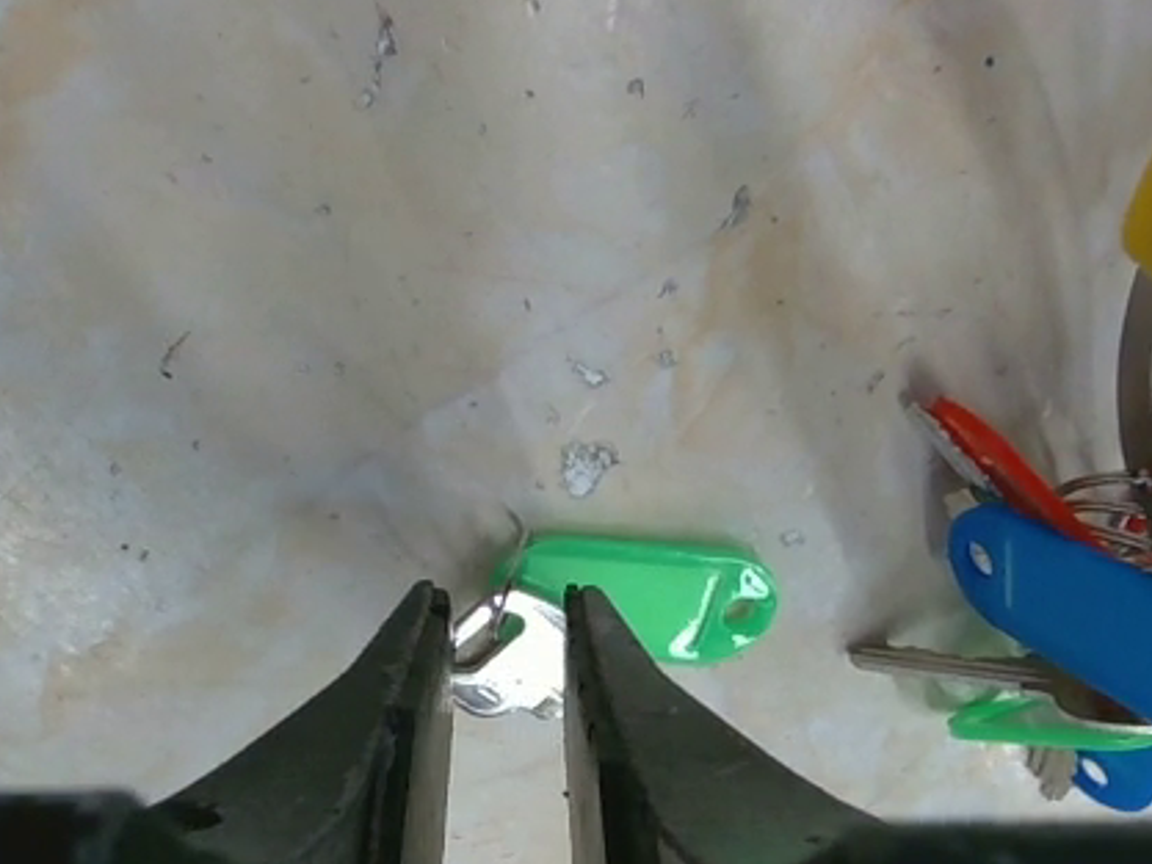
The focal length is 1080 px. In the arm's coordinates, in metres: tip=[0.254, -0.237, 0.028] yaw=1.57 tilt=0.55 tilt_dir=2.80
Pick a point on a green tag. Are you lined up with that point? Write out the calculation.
Green tag: pixel (694, 600)
Where the gripper would land: (487, 561)
Error right in the picture ≈ 0.032 m
Error up in the picture ≈ -0.009 m
Picture right, in the arm's axes = (cos(yaw), sin(yaw)) = (cos(1.57), sin(1.57)) = (0.001, 1.000)
Picture up, in the arm's axes = (-sin(yaw), cos(yaw)) = (-1.000, 0.001)
Move = error right * picture right + error up * picture up = 0.032 * (0.001, 1.000) + (-0.009) * (-1.000, 0.001) = (0.009, 0.032) m
Target = tip + move = (0.254, -0.237) + (0.009, 0.032) = (0.263, -0.205) m
Distance to move = sqrt(0.009^2 + 0.032^2) = 0.033 m
Lined up (within 0.02 m)? 0.033 >= 0.02, so no
